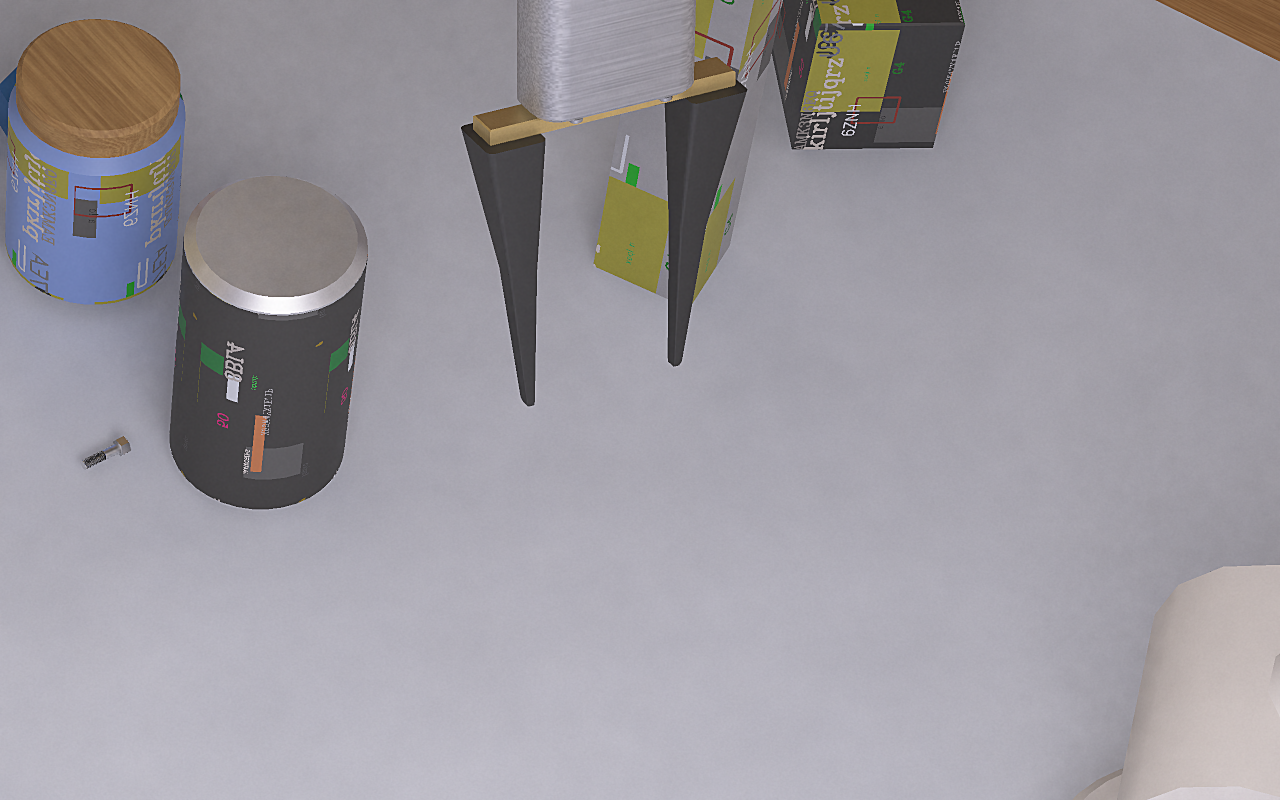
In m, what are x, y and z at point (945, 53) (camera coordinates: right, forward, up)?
(0.123, 1.756, 0.139)

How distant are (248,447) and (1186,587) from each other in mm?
352

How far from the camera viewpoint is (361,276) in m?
1.562

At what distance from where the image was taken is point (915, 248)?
1.764 metres

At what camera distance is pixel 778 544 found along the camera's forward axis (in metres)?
1.658

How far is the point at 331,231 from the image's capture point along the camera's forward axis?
1567mm

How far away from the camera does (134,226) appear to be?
5.428ft

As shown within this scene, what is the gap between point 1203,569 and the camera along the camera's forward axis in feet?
5.502

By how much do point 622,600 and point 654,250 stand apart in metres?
0.156

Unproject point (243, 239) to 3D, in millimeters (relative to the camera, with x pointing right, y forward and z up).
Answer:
(-142, 1559, 57)

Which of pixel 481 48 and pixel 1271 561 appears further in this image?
pixel 481 48

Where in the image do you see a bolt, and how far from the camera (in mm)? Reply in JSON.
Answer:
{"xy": [107, 453], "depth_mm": 1639}

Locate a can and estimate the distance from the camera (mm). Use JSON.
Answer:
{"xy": [266, 341], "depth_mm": 1556}

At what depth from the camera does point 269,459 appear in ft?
5.276

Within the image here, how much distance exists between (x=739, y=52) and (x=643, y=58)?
171mm

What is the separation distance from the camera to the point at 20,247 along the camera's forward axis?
65.94 inches

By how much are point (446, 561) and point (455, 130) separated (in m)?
0.220

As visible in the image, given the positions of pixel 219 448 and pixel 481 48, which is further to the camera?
pixel 481 48

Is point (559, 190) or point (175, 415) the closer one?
point (175, 415)
